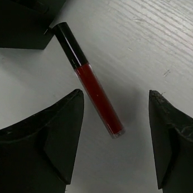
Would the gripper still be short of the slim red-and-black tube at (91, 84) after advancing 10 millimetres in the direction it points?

yep

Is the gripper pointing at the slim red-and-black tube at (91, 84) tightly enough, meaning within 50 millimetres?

yep

